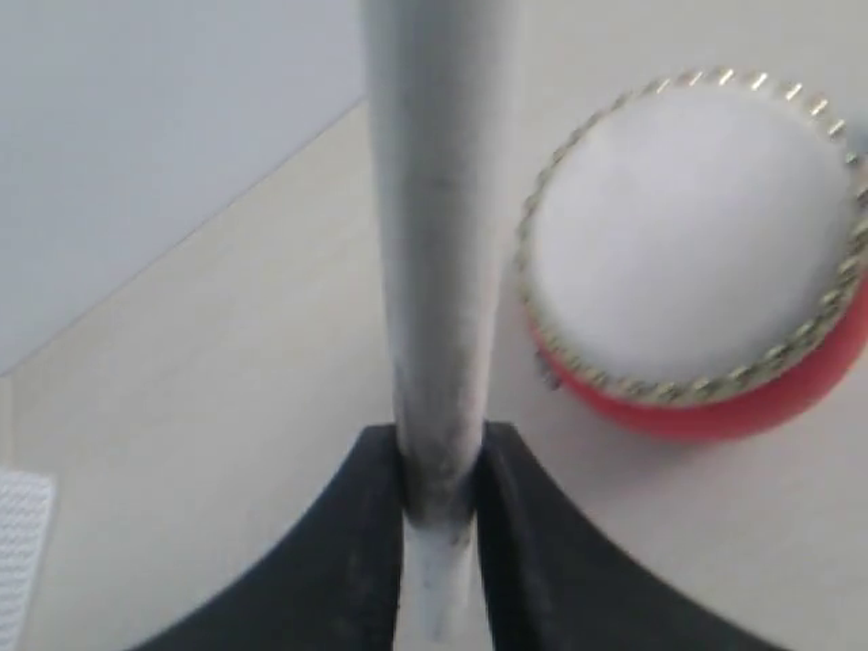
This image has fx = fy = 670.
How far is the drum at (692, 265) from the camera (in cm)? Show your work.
Physical span ≈ 14.2 cm
Endpoints: (692, 72), (692, 437)
Span in pixels = 437 - 72 = 365 px
Distance = focal length · physical span / span in pixels = 670 · 14.2 / 365 = 26.1 cm
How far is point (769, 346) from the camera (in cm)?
22.3
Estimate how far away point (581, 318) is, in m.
0.252
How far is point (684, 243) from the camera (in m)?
0.241
